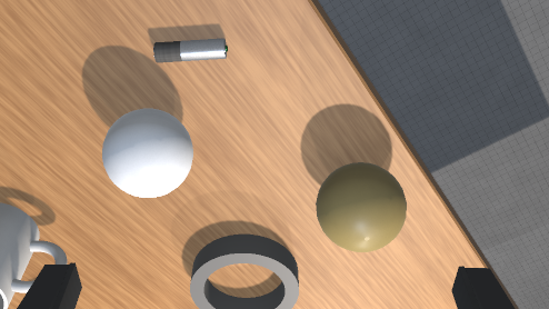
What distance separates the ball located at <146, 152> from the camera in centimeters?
38.6 centimeters.
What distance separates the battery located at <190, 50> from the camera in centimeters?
39.2 centimeters.
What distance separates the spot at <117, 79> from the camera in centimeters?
42.0 centimeters.
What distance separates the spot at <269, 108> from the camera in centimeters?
43.6 centimeters.
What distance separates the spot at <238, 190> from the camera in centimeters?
48.5 centimeters.
